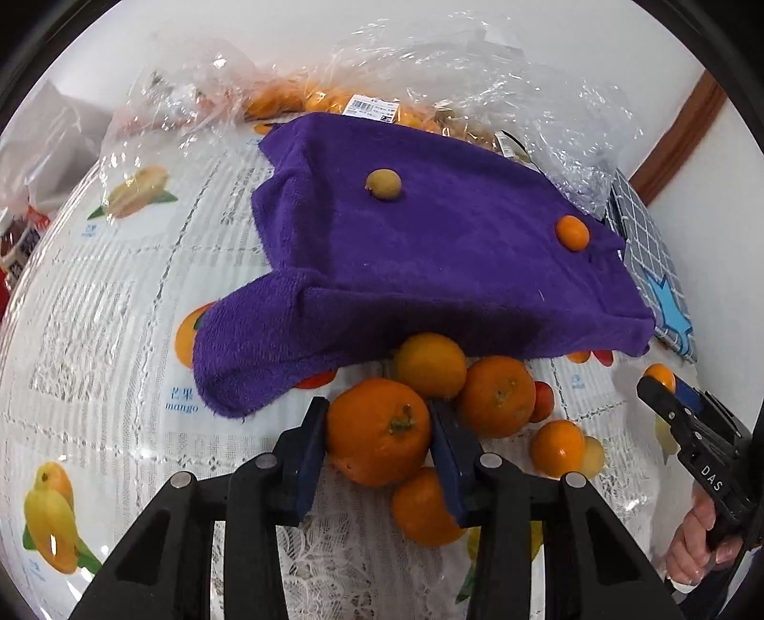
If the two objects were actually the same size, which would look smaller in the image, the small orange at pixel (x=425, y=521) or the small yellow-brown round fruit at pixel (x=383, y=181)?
The small yellow-brown round fruit

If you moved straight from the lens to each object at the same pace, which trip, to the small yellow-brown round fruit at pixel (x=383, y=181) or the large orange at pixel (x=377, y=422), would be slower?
The small yellow-brown round fruit

